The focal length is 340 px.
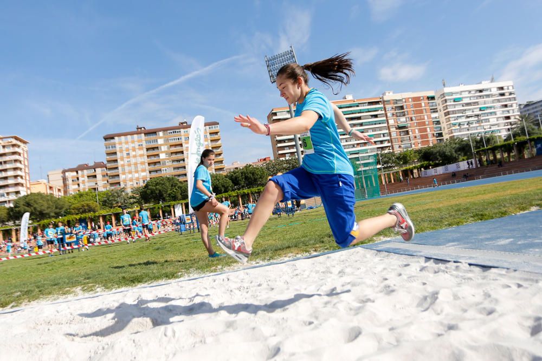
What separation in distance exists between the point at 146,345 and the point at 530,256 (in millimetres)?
3007

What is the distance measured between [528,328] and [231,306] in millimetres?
1939

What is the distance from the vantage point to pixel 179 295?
3410 mm

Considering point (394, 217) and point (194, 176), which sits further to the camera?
point (194, 176)

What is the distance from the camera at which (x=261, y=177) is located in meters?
68.4

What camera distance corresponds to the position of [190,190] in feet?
39.1

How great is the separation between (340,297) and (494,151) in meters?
71.9

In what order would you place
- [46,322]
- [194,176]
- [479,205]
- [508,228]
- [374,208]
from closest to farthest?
[46,322]
[508,228]
[194,176]
[479,205]
[374,208]

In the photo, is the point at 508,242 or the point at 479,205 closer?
the point at 508,242

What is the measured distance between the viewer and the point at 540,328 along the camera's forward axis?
1628 millimetres

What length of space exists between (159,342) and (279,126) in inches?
59.1

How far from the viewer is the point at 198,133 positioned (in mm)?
14000

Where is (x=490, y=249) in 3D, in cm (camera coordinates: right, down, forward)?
(213, 67, 335)

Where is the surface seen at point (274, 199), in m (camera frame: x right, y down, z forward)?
(0.03, 0.15, 2.73)

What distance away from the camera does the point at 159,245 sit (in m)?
11.6

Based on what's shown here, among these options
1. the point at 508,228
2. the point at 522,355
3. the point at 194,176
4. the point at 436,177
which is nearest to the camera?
the point at 522,355

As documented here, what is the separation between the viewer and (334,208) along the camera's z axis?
2840 mm

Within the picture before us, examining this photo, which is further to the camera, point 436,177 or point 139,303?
point 436,177

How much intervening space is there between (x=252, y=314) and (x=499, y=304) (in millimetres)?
1530

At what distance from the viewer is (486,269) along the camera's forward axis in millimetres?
2820

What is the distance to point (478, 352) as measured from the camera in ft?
4.68

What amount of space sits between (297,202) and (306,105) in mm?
27343

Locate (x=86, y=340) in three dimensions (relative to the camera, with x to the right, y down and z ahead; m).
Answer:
(-1.26, 1.10, 2.35)
